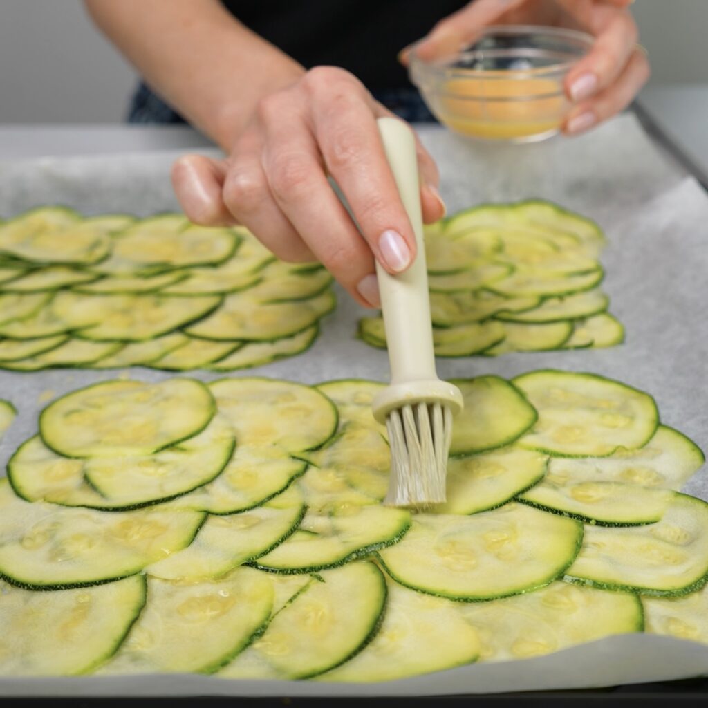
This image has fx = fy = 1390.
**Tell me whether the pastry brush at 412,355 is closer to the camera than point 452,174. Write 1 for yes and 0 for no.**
1

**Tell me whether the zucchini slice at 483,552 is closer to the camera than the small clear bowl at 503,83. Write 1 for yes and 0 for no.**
1

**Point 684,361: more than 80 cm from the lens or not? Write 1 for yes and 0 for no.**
0

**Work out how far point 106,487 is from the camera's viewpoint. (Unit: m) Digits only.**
0.541

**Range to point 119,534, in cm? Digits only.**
51.7

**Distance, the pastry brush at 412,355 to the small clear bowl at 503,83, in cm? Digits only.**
24.7

